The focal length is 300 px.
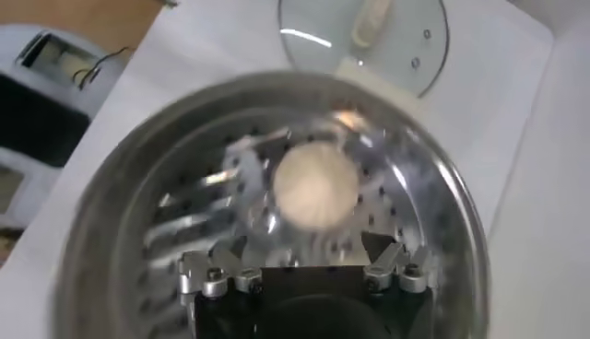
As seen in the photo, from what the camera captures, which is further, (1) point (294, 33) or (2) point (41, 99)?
(2) point (41, 99)

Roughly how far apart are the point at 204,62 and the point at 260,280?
1.208 feet

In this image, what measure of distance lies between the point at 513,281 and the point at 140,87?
597 mm

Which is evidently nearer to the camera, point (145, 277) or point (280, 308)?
point (280, 308)

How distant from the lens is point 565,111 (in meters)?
0.47

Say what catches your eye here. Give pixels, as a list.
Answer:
- single pale bun (315, 185)

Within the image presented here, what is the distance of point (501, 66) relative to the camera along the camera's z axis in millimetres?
526

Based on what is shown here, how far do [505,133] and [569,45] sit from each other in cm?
19.1

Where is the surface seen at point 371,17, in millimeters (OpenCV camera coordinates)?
(112, -237, 456)

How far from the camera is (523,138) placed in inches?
20.34

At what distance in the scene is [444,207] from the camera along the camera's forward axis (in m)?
0.24

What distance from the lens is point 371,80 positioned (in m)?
0.47

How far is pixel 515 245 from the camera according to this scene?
444 millimetres

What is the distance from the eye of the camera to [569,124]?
0.45 m

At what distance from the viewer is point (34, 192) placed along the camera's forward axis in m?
0.81

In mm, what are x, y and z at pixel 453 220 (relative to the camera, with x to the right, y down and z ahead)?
(125, 37, 242)

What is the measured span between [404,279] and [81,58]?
114.2cm

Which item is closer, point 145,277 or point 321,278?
point 321,278
